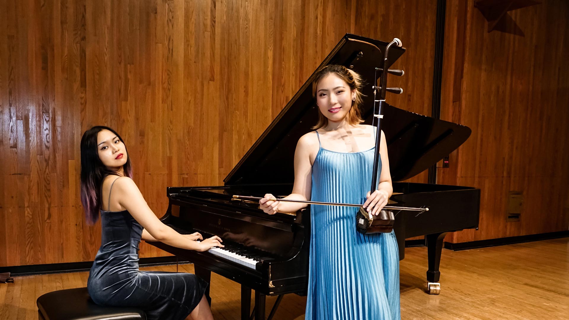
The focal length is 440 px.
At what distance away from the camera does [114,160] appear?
2080 mm

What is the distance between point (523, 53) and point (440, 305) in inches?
177

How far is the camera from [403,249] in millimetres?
2721

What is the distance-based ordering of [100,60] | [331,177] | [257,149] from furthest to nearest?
[100,60] → [257,149] → [331,177]

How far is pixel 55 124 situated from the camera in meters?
4.23

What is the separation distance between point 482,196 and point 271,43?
3669 millimetres

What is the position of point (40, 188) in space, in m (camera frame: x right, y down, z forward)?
(-2.33, 0.27, 4.21)

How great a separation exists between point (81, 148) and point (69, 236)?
267cm

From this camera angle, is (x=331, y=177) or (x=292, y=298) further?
(x=292, y=298)

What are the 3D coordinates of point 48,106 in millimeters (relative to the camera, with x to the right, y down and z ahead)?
(-2255, -509, 4211)

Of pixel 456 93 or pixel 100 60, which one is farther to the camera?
pixel 456 93

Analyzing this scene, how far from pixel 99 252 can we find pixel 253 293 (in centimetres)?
195

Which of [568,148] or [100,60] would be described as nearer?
[100,60]

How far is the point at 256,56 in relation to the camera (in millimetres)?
5012

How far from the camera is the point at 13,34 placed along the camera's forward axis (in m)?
4.06

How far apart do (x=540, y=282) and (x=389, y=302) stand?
3304 millimetres

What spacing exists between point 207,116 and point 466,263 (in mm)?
3447

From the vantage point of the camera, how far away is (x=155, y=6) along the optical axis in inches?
178

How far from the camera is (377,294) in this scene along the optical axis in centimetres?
187

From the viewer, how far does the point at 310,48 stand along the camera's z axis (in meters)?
5.32

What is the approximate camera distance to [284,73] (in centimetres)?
518

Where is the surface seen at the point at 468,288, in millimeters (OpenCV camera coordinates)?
(1757, 1223, 4199)

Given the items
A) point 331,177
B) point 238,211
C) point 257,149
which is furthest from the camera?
point 257,149
